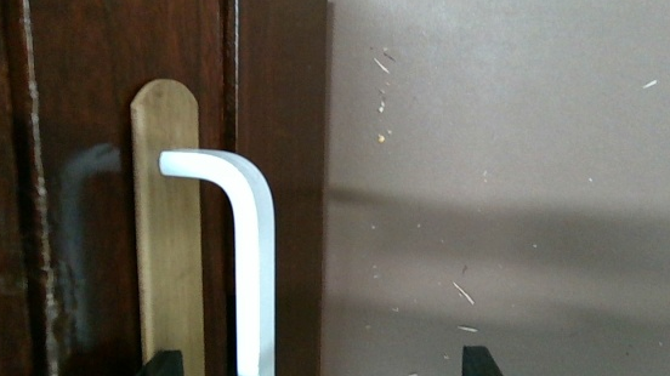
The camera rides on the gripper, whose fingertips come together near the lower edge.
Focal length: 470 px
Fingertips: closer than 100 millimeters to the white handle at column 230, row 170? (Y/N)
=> Y
